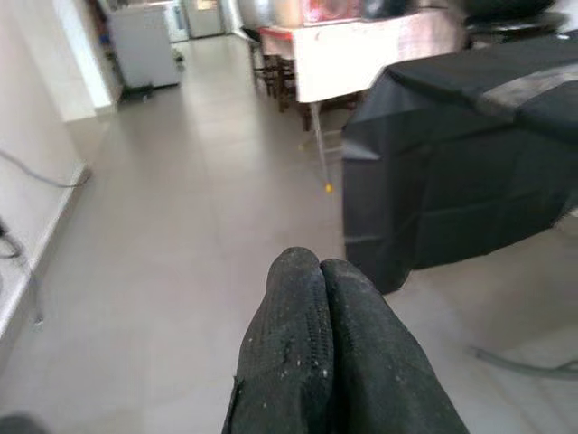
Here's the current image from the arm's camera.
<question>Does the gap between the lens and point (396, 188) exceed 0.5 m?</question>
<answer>yes</answer>
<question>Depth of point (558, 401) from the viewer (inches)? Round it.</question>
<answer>32 in.</answer>
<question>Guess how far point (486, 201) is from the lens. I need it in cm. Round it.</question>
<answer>Estimated at 86 cm.</answer>
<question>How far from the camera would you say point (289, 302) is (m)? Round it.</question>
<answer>About 0.07 m from the camera.</answer>
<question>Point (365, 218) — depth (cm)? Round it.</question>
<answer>78 cm.</answer>
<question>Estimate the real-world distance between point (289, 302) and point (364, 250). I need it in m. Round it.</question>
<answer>Looks like 0.77 m.</answer>
